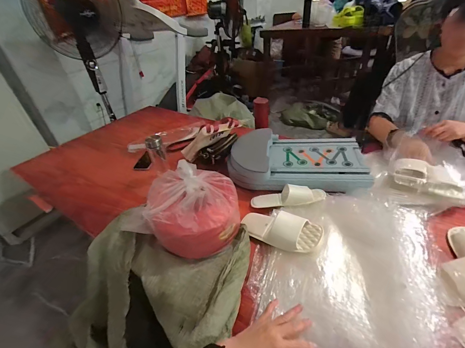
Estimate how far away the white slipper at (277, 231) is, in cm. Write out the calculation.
Edges: (244, 216), (320, 243)
Actual span across the view: about 23.7 cm
Span in pixels = sqrt((320 - 244)^2 + (243 - 216)^2) = 81 px
Focal length: about 240 px
Depth = focal length * actual span / span in pixels = 240 * 23.7 / 81 = 70.2 cm
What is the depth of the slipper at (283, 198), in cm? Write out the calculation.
Edges: (251, 199), (326, 193)
Actual span across the view: about 26.3 cm
Span in pixels = sqrt((326 - 251)^2 + (199 - 193)^2) = 75 px
Depth = focal length * actual span / span in pixels = 240 * 26.3 / 75 = 84.2 cm
